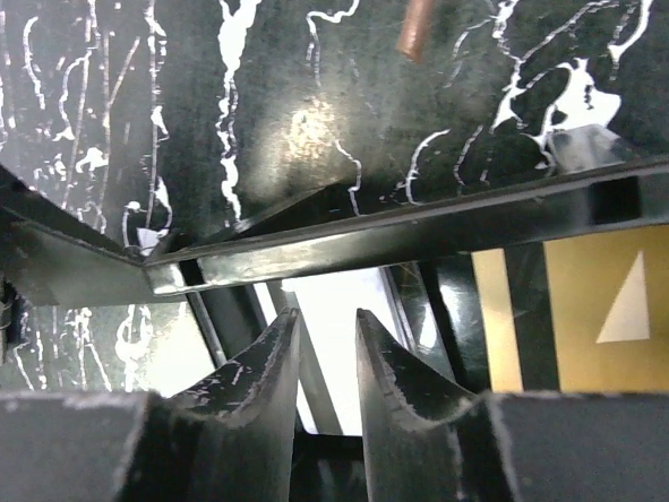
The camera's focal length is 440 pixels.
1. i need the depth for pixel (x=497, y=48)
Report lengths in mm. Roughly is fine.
Pixel (x=497, y=48) sits about 137mm away.
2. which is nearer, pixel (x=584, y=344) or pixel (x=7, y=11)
Should be pixel (x=584, y=344).
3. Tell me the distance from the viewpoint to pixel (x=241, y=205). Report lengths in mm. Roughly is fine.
191mm or so.
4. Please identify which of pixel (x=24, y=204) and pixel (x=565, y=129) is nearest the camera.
Pixel (x=565, y=129), it seems.
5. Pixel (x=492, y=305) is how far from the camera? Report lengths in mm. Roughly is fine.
It's roughly 156mm from the lens.
